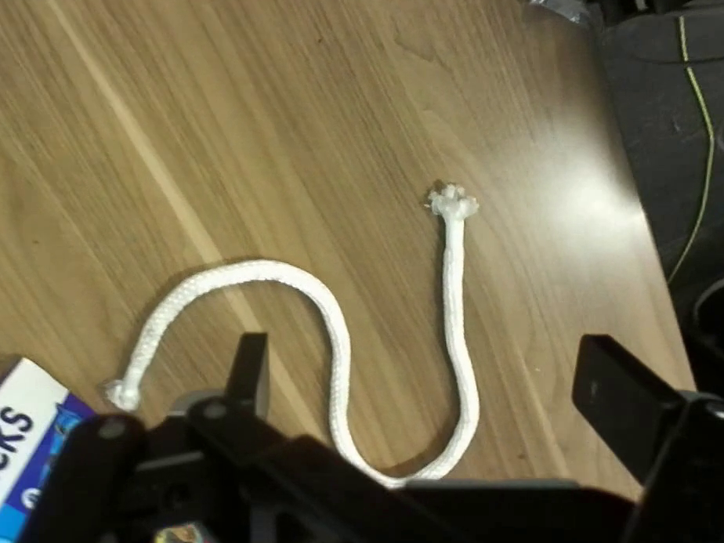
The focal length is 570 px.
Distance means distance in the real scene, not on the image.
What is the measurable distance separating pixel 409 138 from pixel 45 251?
0.261 m

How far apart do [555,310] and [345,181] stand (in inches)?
7.45

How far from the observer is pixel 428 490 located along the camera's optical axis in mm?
95

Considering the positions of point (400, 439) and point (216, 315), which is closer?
point (216, 315)

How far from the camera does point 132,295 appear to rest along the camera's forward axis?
0.401 m

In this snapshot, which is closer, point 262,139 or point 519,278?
point 262,139

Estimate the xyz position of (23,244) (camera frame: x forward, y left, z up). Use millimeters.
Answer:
(378, 233, 18)

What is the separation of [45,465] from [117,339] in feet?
0.317

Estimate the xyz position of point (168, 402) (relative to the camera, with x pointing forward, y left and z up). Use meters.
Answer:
(0.435, 0.150, -0.102)

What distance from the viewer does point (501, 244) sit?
42.2 cm

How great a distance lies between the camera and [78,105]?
0.353 metres

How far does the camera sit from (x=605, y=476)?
509 mm

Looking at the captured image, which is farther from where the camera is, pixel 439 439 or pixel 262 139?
pixel 439 439

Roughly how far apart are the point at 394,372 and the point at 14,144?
0.311 meters

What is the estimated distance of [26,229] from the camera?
1.231 feet

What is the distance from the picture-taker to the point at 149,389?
429 mm

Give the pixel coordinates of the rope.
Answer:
(342, 356)

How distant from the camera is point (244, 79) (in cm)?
36.1
